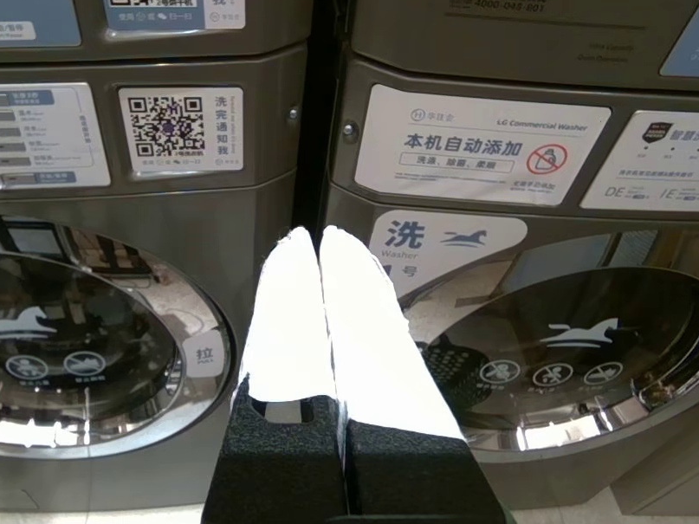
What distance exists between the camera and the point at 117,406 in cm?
78.8

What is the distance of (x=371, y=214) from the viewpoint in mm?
555

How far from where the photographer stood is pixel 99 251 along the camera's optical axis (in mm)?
558

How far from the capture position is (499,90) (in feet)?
1.517

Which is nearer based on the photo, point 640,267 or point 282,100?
point 282,100

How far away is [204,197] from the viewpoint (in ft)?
1.733

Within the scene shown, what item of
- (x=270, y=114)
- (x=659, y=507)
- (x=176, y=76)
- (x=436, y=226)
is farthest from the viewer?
(x=659, y=507)

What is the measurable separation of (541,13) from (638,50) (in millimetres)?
85

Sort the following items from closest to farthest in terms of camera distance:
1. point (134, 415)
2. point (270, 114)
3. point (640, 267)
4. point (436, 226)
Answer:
point (270, 114) → point (436, 226) → point (640, 267) → point (134, 415)

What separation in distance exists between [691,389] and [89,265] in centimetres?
89.2

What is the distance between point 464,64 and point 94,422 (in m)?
0.714

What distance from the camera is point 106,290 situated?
0.617 meters

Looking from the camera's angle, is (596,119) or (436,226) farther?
(436,226)

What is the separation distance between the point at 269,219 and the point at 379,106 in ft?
0.575

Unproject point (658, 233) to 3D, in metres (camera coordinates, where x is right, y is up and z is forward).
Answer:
(0.310, 0.029, 0.619)

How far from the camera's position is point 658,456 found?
4.008 ft

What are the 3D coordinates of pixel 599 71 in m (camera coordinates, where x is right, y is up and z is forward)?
(0.187, 0.145, 0.457)

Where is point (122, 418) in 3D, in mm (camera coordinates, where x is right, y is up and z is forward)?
(-346, -238, 805)

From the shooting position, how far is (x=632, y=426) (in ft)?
3.187

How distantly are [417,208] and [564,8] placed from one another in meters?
0.204

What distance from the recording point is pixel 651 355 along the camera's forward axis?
0.874m

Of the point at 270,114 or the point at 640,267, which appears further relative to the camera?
the point at 640,267

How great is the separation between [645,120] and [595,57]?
84 millimetres
